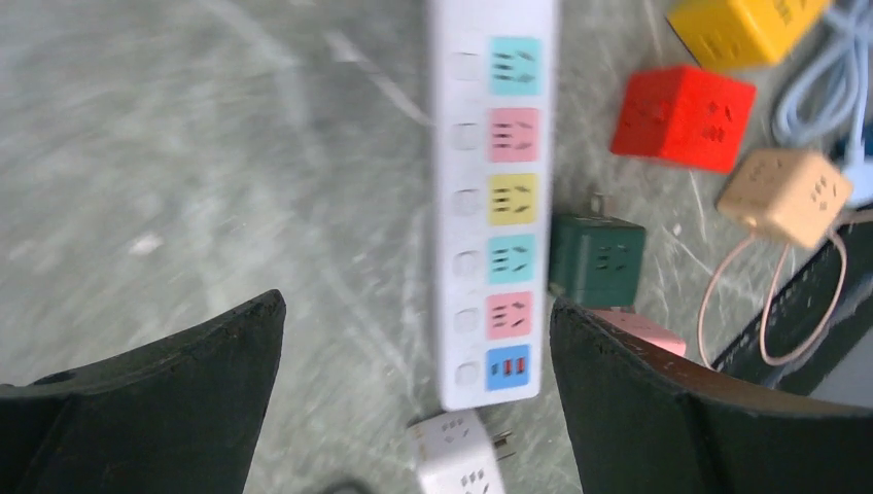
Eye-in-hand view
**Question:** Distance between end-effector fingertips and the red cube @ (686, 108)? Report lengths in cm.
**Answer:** From the fingertips, the distance to the red cube @ (686, 108) comes to 23.4 cm.

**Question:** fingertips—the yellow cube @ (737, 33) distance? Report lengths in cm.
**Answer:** Distance from the claw tips to the yellow cube @ (737, 33) is estimated at 29.2 cm.

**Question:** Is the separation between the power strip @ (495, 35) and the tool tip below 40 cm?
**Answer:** Yes

